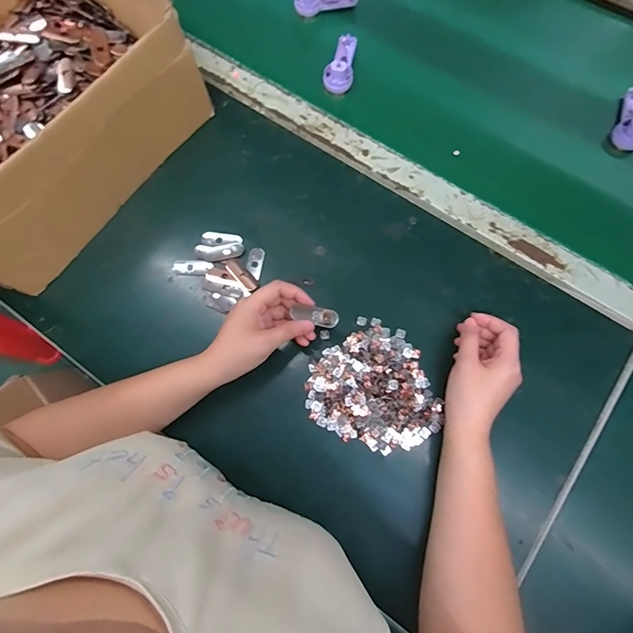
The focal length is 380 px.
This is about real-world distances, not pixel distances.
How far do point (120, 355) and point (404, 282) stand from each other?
0.346 metres

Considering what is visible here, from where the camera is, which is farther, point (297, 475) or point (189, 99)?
point (189, 99)

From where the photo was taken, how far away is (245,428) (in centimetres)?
41.9

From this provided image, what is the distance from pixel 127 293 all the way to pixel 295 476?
0.297 meters

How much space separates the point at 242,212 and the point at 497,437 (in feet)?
1.315

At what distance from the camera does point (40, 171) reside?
382mm

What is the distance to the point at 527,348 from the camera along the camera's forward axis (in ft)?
1.421

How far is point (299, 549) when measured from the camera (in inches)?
10.85

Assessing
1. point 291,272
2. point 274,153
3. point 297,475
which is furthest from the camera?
point 274,153

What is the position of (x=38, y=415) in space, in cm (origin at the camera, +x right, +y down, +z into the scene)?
(-27.6, 9.8, 37.8)

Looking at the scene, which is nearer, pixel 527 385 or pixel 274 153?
pixel 527 385

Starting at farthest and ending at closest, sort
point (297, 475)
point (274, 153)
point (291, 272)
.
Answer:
point (274, 153), point (291, 272), point (297, 475)

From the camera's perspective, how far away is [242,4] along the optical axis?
60.7cm

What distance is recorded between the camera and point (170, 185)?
1.632 ft

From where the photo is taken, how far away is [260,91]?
0.530 metres

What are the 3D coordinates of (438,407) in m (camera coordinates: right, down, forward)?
(0.133, 0.100, 0.416)

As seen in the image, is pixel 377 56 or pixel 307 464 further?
pixel 377 56

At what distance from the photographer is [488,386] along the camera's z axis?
36.4 cm

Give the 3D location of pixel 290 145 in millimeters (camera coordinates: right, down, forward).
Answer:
(-35, -231, 517)

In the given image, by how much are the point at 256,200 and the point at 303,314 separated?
182 mm

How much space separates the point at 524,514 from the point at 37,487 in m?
0.422

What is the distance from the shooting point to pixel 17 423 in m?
0.373

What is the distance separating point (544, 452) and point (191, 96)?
58.2 centimetres
